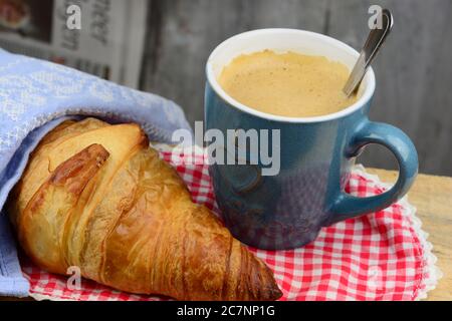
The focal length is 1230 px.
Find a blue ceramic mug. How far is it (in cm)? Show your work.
Location: (299, 151)
Opposite edges: (271, 29), (315, 236)
Size in the image = sqrt((315 - 271)^2 + (236 - 29)^2) = 212 px
Physical size ≈ 10.7 cm
Depth = focal length * physical size / size in the image = 1230 * 10.7 / 212 = 62.1 cm
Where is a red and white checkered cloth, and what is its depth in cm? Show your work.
Location: (311, 266)
Opposite edges: (25, 269), (429, 248)
Size in the image = sqrt((429 - 25)^2 + (269 - 248)^2) = 405 px
Physical size ≈ 21.5 cm
Depth = focal length * physical size / size in the image = 1230 * 21.5 / 405 = 65.3 cm
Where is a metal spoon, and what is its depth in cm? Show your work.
Location: (369, 52)
Opposite edges: (347, 95), (390, 12)
Size in the image = sqrt((390 - 347)^2 + (95 - 12)^2) = 93 px
Physical size ≈ 4.7 cm
Depth = focal length * physical size / size in the image = 1230 * 4.7 / 93 = 62.2 cm
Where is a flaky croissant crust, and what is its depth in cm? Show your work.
Location: (127, 219)
Opposite edges: (28, 167), (277, 297)
Size in the image = sqrt((277 - 28)^2 + (297 - 167)^2) = 281 px
Physical size ≈ 13.8 cm
Depth = focal length * physical size / size in the image = 1230 * 13.8 / 281 = 60.4 cm
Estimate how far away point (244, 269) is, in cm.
60.2
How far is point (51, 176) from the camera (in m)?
0.604
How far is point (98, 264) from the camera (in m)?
0.604
